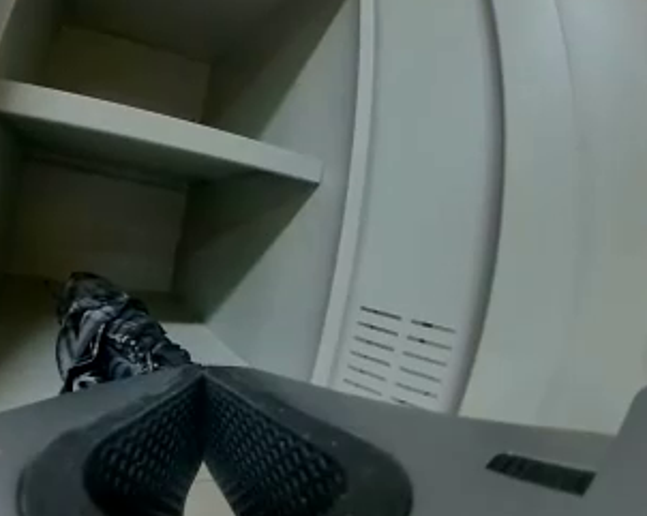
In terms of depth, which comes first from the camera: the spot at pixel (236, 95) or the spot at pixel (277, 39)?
the spot at pixel (277, 39)

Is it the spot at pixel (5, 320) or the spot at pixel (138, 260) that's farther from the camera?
the spot at pixel (138, 260)

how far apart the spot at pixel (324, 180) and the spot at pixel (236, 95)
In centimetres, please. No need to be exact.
approximately 26 centimetres

